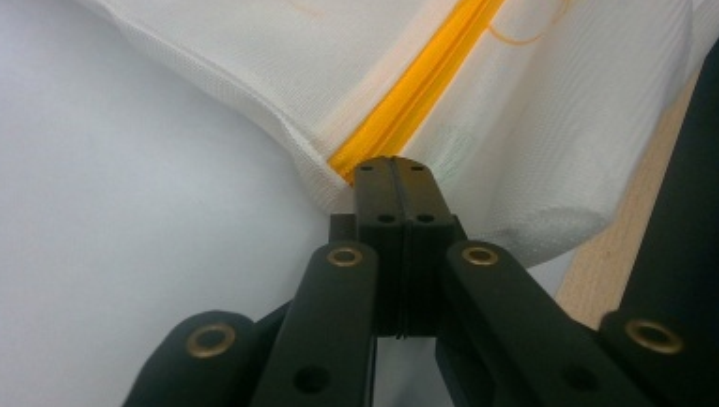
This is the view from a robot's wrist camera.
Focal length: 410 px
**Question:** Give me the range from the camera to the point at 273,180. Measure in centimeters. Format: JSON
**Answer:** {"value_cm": 12.0}

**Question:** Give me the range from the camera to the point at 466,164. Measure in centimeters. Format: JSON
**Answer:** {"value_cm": 11.2}

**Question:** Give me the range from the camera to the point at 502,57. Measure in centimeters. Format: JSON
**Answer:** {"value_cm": 13.7}

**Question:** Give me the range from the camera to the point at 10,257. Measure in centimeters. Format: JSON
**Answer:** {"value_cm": 10.9}

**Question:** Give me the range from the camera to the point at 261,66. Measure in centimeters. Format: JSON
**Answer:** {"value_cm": 13.6}

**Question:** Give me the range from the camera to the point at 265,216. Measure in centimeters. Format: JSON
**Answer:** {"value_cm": 11.4}

